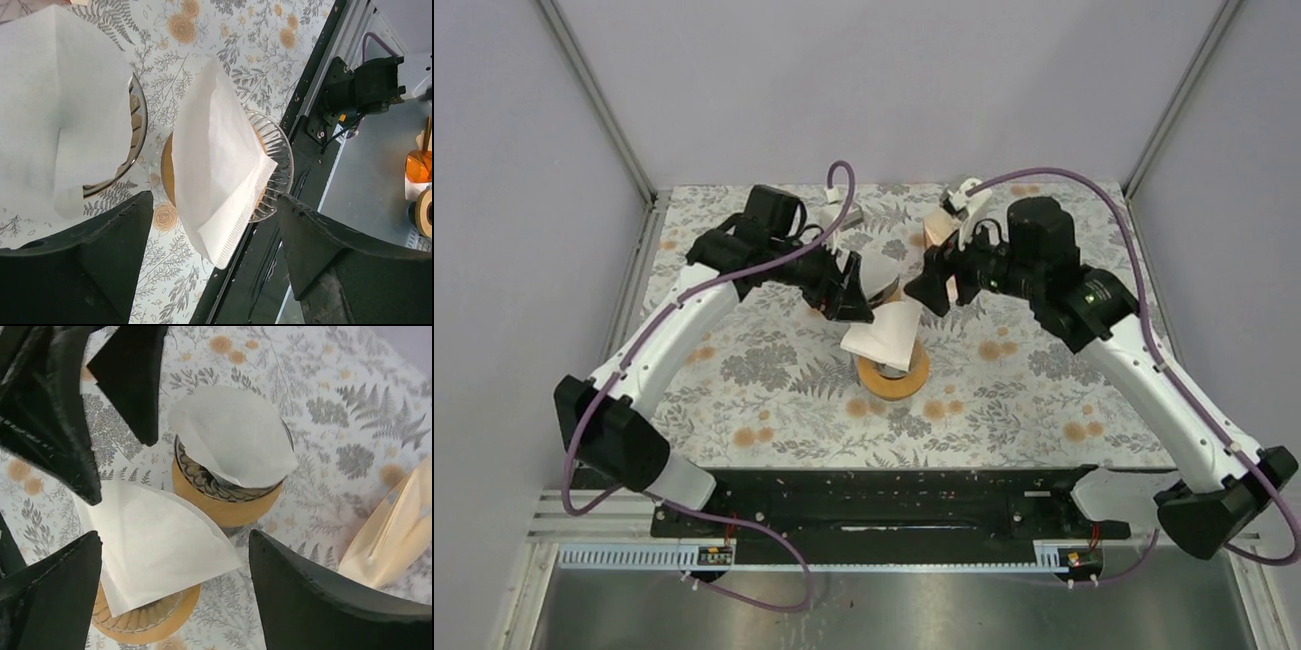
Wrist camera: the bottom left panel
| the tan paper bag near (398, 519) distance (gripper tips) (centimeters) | 34.6 |
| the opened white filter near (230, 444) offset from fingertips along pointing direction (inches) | 7.2 |
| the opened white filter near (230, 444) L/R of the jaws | right |
